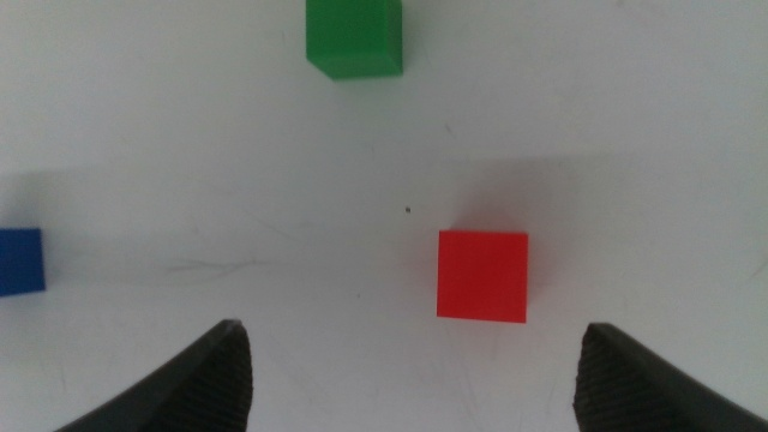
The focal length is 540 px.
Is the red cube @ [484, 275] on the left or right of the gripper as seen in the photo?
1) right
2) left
1
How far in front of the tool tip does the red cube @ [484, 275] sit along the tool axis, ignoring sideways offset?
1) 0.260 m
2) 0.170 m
2
